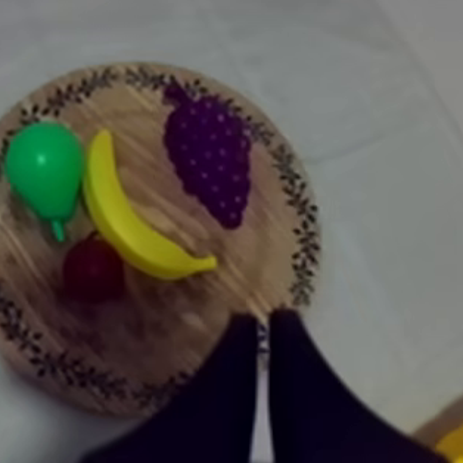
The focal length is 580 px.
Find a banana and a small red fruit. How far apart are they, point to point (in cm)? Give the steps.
Banana: at (140, 244), depth: about 42.4 cm
Small red fruit: at (92, 261), depth: about 39.9 cm
Difference across the image: about 3.3 cm
Depth difference = 42.4 - 39.9 = 2.5 cm
Total distance = sqrt(difference across the image^2 + depth difference^2) = sqrt(3.3^2 + 2.5^2) = 4.1 cm
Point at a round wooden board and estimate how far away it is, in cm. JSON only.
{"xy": [112, 354], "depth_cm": 41.9}
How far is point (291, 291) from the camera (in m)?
0.479
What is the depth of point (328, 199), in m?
0.527
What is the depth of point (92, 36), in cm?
49.1
